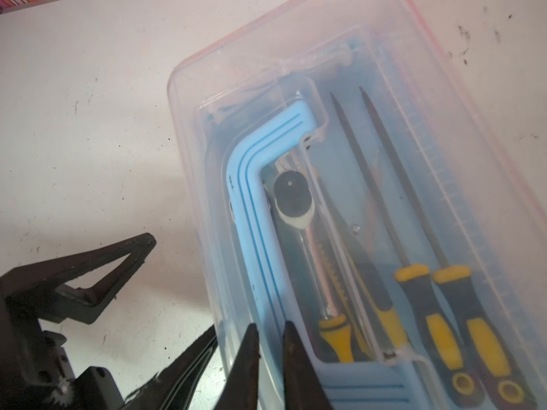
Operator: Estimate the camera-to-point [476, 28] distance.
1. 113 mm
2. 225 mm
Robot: 2.
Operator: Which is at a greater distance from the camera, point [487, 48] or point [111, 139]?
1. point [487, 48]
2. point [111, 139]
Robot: 2.
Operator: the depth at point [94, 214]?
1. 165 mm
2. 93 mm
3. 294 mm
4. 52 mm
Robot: 3.
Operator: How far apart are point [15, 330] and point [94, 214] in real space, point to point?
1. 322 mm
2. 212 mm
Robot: 2.
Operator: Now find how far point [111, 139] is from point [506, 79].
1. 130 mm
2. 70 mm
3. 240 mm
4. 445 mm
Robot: 4.
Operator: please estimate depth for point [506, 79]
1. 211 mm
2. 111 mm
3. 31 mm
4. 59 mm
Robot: 1.
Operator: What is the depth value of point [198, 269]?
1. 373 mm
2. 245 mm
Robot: 2.
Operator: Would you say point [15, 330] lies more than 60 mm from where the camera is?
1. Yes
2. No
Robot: 1.
